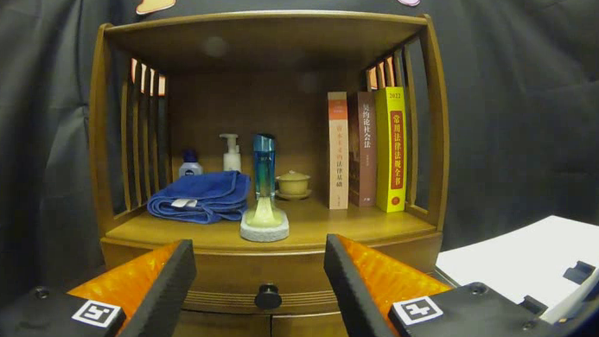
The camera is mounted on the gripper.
Question: what depth is the countertop at 336,225 at
Round it.
Answer: 20 inches

Question: Based on this photo, what's the distance between the wooden cabinet at 221,237 and the dark round knob at 268,296? Round it.
Answer: 5 inches

Question: quick check: the folded blue towel at 200,195 or the wooden cabinet at 221,237 closer to cam?
Answer: the wooden cabinet

Question: What is the distance between the camera and point 297,325? Round it.
Answer: 16 inches

Question: I need to know which of the dark round knob at 268,296 and point 76,171 is farther from the camera.
Answer: point 76,171

